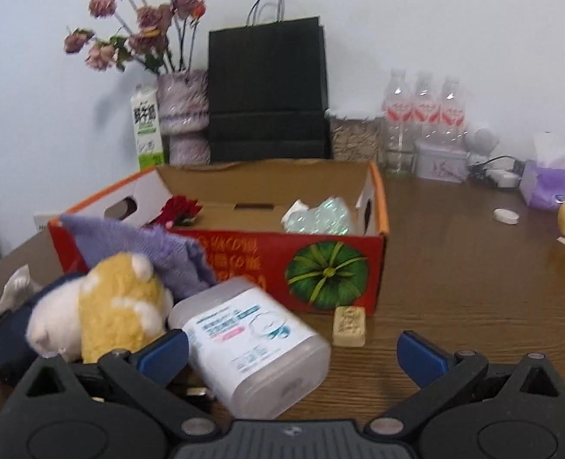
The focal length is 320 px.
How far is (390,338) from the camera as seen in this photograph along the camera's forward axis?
214 millimetres

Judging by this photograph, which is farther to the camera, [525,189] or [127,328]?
[525,189]

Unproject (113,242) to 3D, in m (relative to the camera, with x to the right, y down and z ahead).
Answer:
(-0.125, 0.008, 0.214)

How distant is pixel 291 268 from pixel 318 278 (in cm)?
2.1

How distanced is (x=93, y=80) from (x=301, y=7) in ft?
2.17

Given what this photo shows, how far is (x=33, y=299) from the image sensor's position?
0.744 ft

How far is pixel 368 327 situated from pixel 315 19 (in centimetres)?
57.7

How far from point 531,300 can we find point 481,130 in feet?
1.62

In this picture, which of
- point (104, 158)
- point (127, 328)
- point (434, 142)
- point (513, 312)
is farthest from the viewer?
point (104, 158)

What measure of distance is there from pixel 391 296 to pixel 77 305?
0.24 meters

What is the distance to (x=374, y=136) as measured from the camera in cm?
61.3

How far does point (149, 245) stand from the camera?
0.20m

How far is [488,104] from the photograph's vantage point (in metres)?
0.60

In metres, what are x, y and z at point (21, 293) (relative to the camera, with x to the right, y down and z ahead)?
(-0.257, 0.055, 0.233)

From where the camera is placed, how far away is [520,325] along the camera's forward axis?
0.21m

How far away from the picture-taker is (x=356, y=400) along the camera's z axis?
0.553 feet

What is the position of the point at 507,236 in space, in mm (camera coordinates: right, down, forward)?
(298, 3, 350)

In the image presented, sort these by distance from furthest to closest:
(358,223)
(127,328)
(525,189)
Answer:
(525,189) > (358,223) > (127,328)

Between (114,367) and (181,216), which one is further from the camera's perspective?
(181,216)

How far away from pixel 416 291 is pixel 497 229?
0.707ft

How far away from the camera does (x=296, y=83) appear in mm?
600

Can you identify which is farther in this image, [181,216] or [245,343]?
[181,216]

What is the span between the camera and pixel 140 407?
0.06 m
